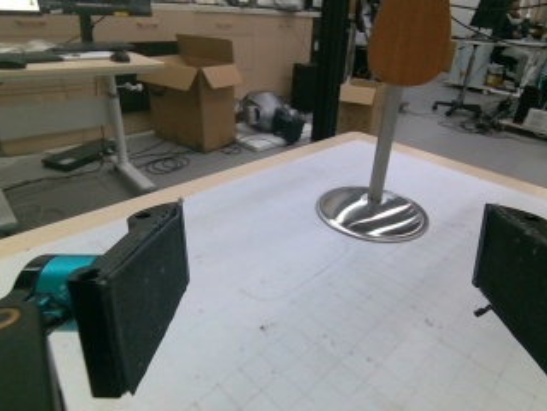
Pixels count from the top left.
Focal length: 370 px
farther of the spot at (12,247) and the spatula blade near (411,40): spot at (12,247)
the spot at (445,119) depth (from camera) (feet): 11.5
camera-to-spot at (310,394) distance (feet): 0.9
estimated depth of the spot at (141,31) (feet): 8.0
the spot at (88,276) depth (from camera) (feet): 0.2
distance from camera to the spot at (170,96) (feet): 7.9
